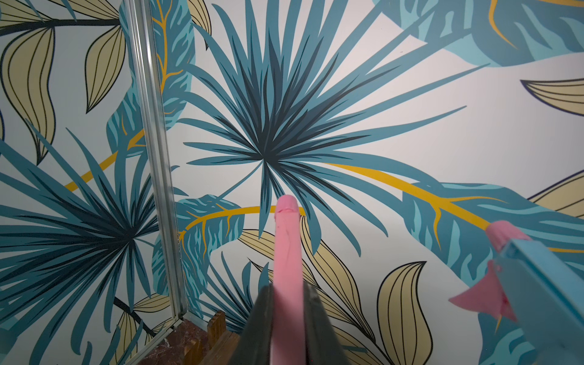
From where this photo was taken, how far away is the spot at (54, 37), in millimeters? It's 342 mm away.
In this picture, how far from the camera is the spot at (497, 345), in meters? 0.288 m, roughly.
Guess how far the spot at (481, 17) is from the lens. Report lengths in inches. The camera is 9.1 in from the spot at (481, 17).
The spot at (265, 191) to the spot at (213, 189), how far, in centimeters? It comes to 14.0 cm.
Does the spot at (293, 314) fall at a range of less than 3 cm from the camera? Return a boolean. false
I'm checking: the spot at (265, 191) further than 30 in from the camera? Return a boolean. false
